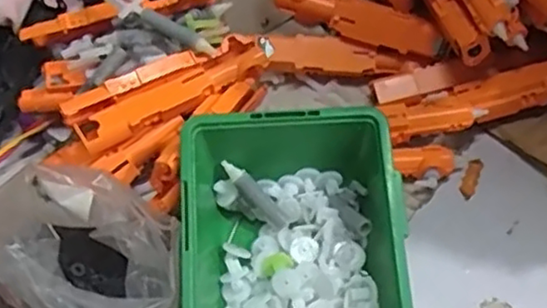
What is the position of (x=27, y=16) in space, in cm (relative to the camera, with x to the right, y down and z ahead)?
(-15.9, -8.9, 44.9)

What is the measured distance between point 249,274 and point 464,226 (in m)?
0.132

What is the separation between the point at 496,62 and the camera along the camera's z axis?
0.422 m

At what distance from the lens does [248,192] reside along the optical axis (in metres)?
0.372

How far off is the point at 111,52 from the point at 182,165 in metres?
0.100

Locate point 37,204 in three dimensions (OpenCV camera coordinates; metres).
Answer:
(-0.113, 0.025, 0.329)

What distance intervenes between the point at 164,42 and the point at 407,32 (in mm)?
154

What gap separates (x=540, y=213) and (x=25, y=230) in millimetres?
288

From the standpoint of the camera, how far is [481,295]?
35.9cm

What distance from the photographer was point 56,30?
420 mm

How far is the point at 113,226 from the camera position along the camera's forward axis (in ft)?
1.088

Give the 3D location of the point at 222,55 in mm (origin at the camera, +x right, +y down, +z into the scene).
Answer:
(-30, -59, 408)

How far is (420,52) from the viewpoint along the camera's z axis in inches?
17.11

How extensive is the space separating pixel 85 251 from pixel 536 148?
27.5 centimetres

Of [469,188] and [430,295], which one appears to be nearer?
[430,295]

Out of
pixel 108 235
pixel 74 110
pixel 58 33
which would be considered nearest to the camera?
pixel 108 235

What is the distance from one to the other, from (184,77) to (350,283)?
0.154 m

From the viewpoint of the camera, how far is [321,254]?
1.168ft

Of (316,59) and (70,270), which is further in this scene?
(316,59)

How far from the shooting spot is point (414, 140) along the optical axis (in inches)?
16.08

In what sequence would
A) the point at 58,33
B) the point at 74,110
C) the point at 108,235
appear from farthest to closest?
the point at 58,33
the point at 74,110
the point at 108,235

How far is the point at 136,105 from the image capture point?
0.387 m

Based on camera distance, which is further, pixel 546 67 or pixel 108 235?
pixel 546 67
